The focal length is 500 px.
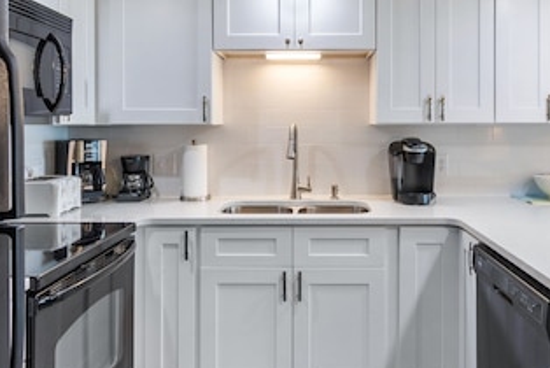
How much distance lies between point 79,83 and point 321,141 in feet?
4.37

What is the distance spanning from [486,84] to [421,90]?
35 centimetres

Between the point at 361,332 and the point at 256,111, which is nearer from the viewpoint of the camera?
the point at 361,332

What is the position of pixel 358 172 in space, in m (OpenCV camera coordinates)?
(0.49, -0.08, 2.92)

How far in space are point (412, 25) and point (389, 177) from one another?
34.8 inches

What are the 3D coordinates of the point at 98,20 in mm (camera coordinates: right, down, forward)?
(-934, -884, 2647)

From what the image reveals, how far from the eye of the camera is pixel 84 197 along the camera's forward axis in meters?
2.74

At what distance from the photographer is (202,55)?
2622 millimetres

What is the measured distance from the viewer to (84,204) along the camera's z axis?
271cm

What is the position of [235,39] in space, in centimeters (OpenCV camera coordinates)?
(-20, -77, 259)

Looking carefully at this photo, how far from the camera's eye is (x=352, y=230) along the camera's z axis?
2340mm

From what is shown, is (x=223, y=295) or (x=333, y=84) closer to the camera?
(x=223, y=295)

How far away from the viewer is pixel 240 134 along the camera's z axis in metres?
2.95

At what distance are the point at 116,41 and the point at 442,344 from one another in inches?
87.3

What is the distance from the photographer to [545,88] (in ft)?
8.36

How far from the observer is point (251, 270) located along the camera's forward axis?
239cm

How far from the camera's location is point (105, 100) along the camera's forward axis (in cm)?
268

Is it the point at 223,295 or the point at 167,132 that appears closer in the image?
the point at 223,295

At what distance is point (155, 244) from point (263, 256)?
0.50 m

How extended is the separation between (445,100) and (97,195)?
76.2 inches

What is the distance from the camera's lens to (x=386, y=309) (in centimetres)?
238
